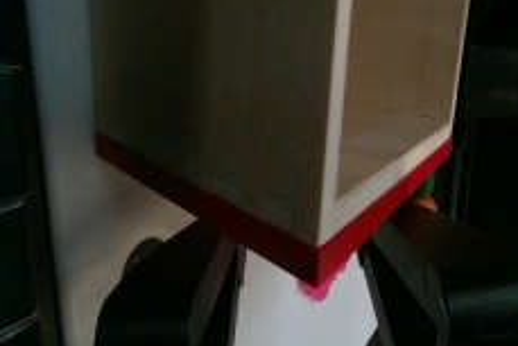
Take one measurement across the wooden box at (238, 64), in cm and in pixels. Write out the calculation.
True size: about 12.9 cm
Edges: (96, 64), (458, 64)
Apparent size = 458 - 96 = 362 px
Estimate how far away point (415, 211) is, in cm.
10.2
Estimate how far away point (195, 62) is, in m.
0.08
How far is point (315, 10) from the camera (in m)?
0.07
